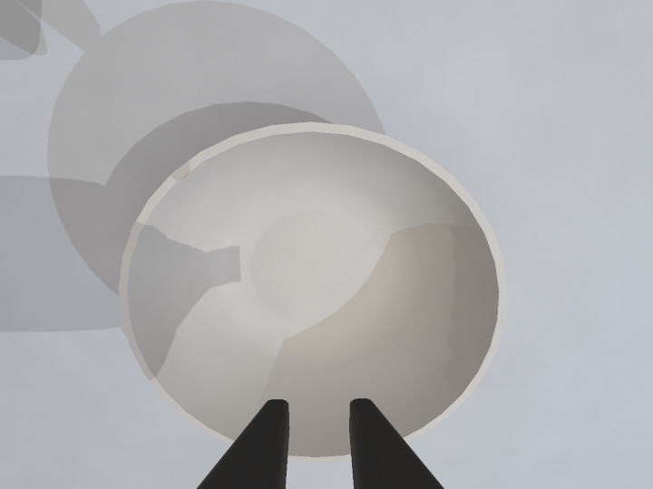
280 mm — is pixel <645, 88> closer than that to the camera? Return a boolean.

true

Give me the range from the camera to the bowl at <313, 285>. Answer in mm. Leave out the unit.

212

Is pixel <185, 239> farther from the camera than pixel <560, 275>? Return a boolean.

false

Determine the distance from pixel <560, 275> to the bowl at <313, 285>. Answer in mm. Leave out the unit.

114

